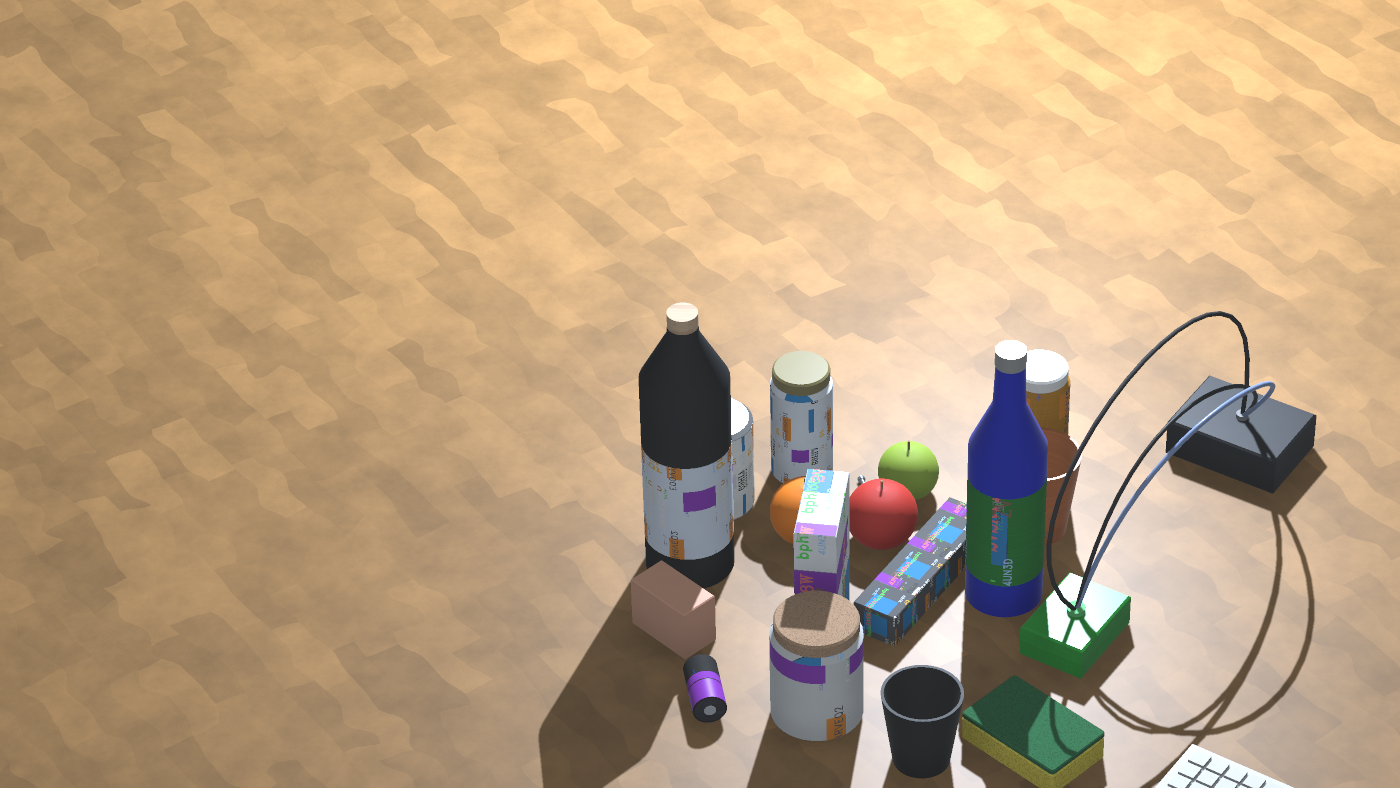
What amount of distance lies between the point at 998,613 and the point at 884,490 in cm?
16.9

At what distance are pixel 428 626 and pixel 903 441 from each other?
20.37 inches

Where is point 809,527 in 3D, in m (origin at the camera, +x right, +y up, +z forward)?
(0.102, -0.125, 3.878)

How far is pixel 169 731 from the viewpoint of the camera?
3941 millimetres

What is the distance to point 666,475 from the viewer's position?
3997 mm

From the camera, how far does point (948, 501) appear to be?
4122mm

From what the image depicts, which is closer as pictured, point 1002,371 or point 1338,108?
point 1002,371

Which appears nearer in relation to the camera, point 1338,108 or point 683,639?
point 683,639

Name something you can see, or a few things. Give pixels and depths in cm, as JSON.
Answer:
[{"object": "jar", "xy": [816, 666], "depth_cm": 384.3}, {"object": "sponge", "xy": [1033, 734], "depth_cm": 386.4}]

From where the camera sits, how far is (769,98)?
15.562 feet

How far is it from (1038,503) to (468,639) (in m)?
0.568

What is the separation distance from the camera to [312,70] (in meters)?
4.809

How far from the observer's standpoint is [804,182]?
461.4 cm

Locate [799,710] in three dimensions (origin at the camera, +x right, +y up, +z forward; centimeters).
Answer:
(9.3, -29.6, 388.3)

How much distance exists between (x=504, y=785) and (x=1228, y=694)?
69.3 centimetres

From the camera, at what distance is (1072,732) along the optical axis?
3865 mm

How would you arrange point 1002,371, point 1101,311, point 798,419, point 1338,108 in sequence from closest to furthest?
point 1002,371, point 798,419, point 1101,311, point 1338,108

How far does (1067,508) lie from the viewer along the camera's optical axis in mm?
4103
